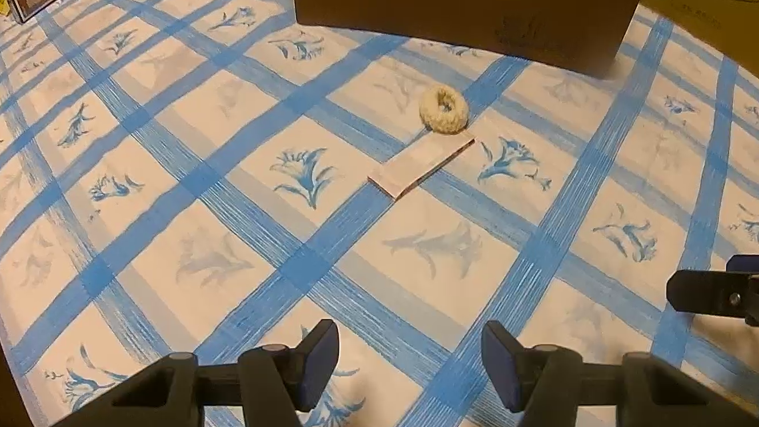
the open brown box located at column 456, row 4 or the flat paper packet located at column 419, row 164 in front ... The flat paper packet
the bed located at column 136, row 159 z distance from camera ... 305mm
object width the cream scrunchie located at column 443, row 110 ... 41mm
